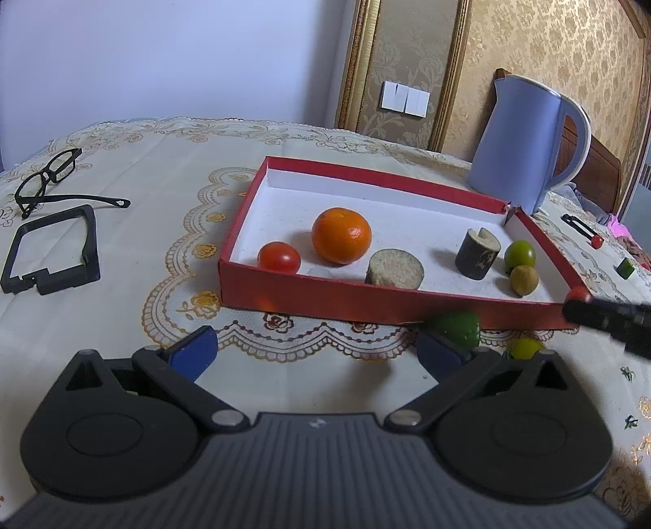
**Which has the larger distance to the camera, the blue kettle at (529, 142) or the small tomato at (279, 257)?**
blue kettle

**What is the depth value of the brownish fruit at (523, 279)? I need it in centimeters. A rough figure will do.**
22

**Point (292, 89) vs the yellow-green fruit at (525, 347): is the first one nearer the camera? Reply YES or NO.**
NO

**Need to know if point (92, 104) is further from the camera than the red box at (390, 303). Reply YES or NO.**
YES

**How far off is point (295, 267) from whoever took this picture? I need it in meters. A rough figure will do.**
0.19

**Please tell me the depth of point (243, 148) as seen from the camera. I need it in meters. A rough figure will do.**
0.42

